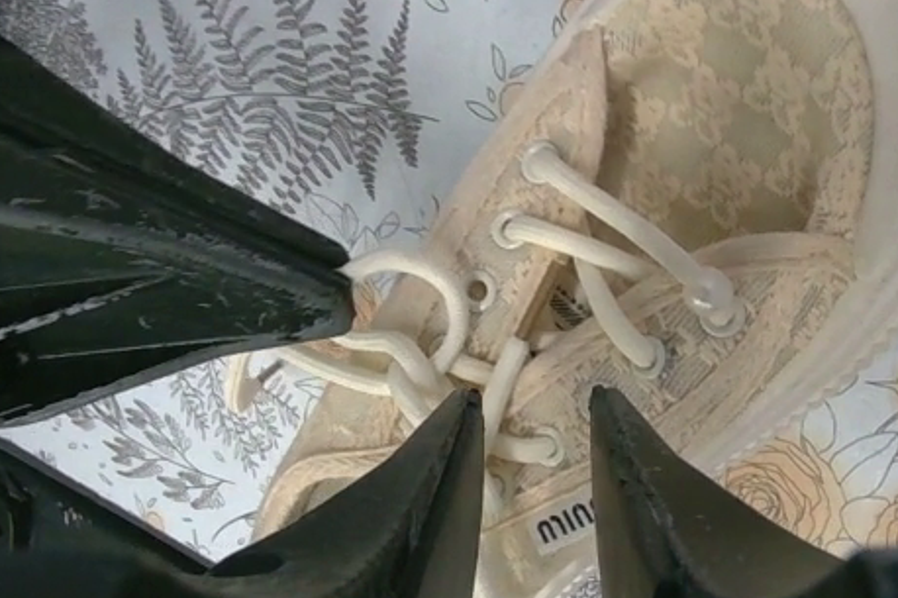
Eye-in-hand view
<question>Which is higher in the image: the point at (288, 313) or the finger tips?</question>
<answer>The point at (288, 313) is higher in the image.</answer>
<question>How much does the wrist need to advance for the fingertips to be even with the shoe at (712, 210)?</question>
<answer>About 5.3 cm along the axis.</answer>
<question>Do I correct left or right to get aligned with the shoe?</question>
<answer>My answer: right.</answer>
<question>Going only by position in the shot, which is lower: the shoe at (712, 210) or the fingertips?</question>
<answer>The fingertips are lower in the shot.</answer>
